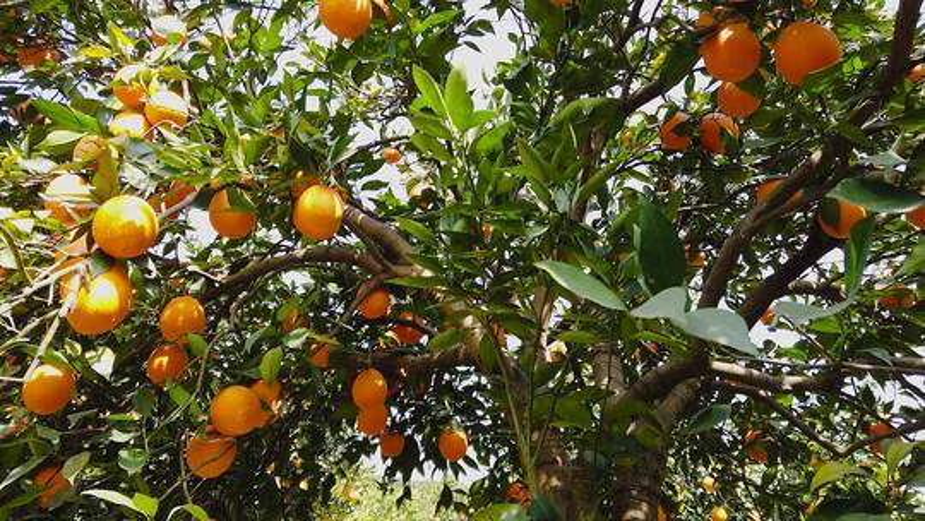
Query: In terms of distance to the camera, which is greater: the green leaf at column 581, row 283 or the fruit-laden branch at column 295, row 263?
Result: The fruit-laden branch.
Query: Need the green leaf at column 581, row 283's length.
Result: Approx. 3.0 inches.
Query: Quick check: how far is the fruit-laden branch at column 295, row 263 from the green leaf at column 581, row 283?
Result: Approx. 38.4 inches.
